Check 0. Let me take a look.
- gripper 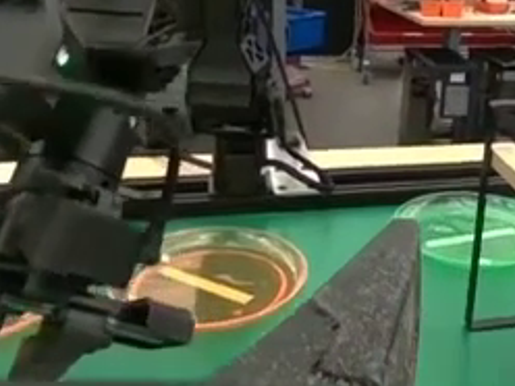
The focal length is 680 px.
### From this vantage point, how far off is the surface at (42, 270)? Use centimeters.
approx. 34.9 centimeters

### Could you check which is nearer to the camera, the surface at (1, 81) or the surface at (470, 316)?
the surface at (1, 81)

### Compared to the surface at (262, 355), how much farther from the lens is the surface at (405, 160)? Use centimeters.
approx. 68.9 centimeters

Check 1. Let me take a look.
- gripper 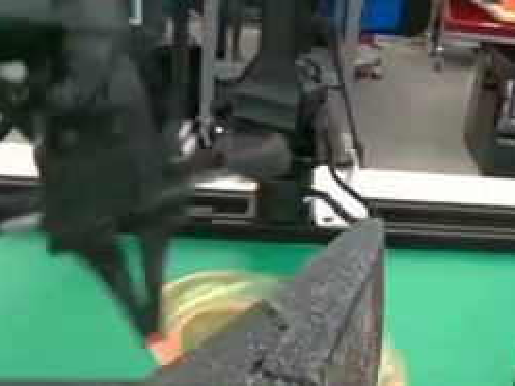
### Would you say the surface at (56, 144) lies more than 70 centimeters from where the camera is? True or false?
false

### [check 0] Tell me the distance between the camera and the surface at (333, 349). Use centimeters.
approx. 6.6 centimeters

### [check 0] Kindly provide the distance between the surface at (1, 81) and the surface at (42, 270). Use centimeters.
approx. 9.1 centimeters

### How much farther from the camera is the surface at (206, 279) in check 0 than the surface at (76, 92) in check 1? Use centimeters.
22.9 centimeters

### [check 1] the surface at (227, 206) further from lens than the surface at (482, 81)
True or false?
false

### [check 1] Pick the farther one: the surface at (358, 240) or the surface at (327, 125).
the surface at (327, 125)

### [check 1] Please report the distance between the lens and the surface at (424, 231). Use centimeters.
approx. 62.9 centimeters

